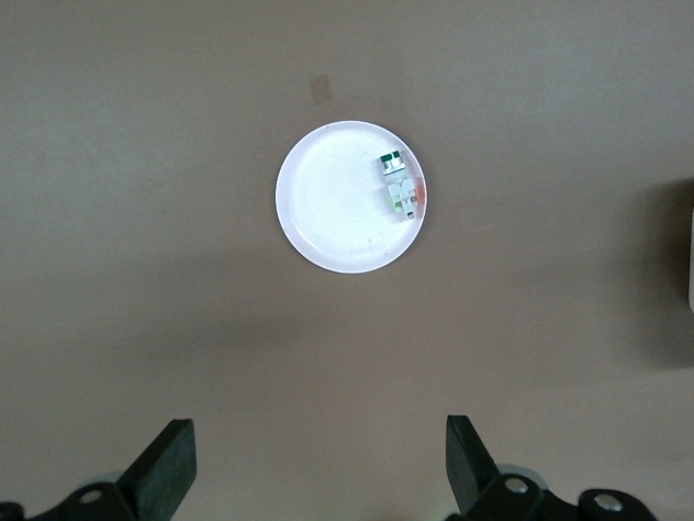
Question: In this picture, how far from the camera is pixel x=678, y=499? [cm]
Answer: 62.0

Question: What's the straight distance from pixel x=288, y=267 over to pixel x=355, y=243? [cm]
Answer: 9.3

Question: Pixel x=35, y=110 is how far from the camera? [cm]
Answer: 52.5

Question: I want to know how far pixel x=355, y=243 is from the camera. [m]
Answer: 0.548

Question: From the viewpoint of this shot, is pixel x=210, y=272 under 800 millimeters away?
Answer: Yes

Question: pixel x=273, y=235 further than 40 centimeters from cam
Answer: Yes

